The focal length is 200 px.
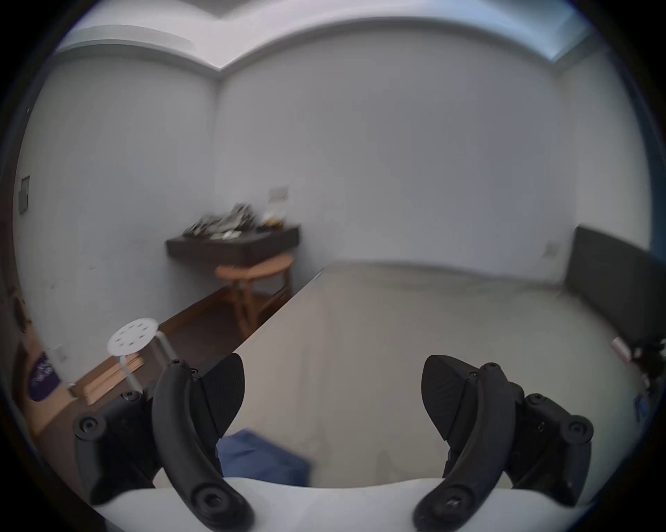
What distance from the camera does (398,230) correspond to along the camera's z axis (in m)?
1.254

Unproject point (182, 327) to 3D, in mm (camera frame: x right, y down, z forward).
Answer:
(-1334, 534, 1361)

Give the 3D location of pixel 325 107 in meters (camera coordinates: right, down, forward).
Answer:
(-0.054, -1.140, 1.112)

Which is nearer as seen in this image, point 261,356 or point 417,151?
point 261,356

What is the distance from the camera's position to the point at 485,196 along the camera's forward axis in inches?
38.92

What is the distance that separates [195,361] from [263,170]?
152.7 cm

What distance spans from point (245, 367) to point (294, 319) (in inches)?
11.31

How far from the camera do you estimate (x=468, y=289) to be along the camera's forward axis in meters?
0.973

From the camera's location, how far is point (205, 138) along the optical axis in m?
1.334

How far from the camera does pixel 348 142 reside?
1162 mm

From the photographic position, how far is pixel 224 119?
4.440 feet

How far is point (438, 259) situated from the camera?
1.220 meters

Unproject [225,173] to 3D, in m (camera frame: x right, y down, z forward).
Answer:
(-1.005, -0.875, 1.532)

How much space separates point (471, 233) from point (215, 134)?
2.374 m

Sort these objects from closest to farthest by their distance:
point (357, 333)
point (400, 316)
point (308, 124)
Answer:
point (357, 333) < point (400, 316) < point (308, 124)

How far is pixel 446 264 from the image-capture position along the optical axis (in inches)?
47.79

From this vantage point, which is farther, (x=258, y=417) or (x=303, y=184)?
(x=303, y=184)

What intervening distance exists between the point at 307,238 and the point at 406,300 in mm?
889

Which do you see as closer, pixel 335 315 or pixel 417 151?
pixel 335 315

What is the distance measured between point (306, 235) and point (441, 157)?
1.104m

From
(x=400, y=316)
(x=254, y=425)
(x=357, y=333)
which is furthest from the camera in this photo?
(x=400, y=316)

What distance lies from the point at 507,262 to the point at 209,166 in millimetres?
2637

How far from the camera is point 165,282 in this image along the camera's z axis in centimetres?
125.0
